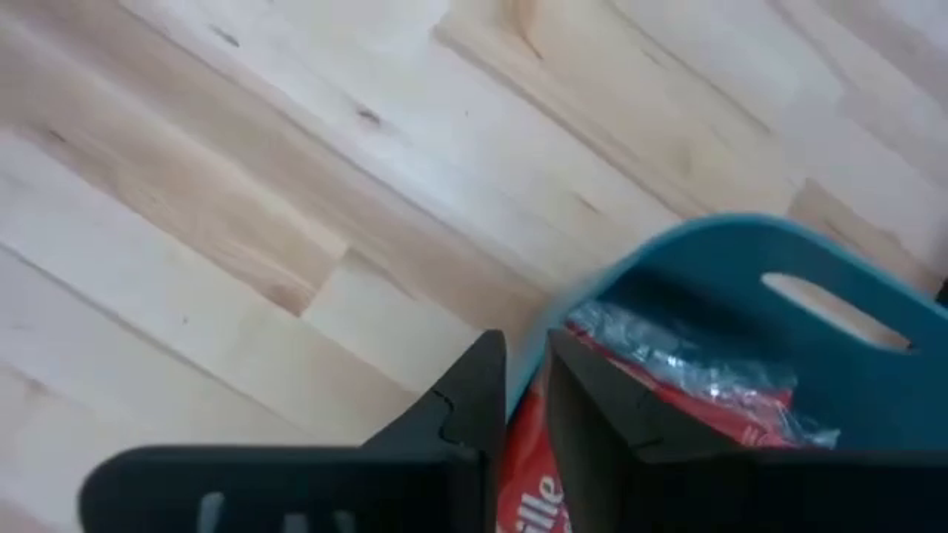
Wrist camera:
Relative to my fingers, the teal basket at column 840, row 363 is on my right.
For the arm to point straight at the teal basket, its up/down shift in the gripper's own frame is 49 millimetres down.
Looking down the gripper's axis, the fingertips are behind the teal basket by 73 millimetres.
